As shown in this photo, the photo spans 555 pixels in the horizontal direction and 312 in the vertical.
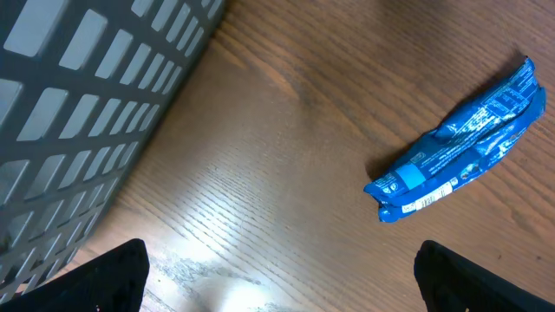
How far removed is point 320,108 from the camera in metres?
0.280

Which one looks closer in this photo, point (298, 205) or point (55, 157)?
point (55, 157)

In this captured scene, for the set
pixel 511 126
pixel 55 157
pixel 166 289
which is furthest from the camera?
pixel 166 289

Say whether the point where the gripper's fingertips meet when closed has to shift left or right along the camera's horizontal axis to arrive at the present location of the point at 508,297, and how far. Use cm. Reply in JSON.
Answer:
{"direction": "right", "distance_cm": 5.0}

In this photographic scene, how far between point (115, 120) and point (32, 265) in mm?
119

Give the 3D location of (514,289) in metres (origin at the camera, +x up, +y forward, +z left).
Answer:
(-0.030, 0.062, -0.053)

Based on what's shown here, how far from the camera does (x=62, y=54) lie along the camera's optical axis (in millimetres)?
109

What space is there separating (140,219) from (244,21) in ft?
0.750

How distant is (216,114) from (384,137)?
17.0 cm

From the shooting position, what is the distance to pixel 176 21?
6.99 inches

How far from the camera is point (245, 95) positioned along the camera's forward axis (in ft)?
0.922

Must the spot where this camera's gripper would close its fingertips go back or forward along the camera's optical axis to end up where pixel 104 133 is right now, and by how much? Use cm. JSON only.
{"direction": "forward", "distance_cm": 8.1}

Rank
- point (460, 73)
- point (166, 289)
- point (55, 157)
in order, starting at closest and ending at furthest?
1. point (55, 157)
2. point (460, 73)
3. point (166, 289)

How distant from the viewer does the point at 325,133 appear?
0.923 feet

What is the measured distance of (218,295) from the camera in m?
0.296

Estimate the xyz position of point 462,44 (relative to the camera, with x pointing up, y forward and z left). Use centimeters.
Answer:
(10.9, 27.2, -17.8)

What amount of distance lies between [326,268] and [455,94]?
217 millimetres

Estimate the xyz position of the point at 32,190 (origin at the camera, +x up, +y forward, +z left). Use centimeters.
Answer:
(-1.7, 14.1, 12.5)

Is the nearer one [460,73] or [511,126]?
[511,126]

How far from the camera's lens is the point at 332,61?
276 mm

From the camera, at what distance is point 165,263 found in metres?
0.295

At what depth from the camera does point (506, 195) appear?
280mm

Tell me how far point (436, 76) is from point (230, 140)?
214 millimetres

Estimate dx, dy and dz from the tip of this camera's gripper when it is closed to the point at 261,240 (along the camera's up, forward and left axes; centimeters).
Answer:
(-5.3, 19.5, 1.8)

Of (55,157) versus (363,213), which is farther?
(363,213)

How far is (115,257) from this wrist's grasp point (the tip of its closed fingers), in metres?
0.049

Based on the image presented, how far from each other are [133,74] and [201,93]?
4.56 inches
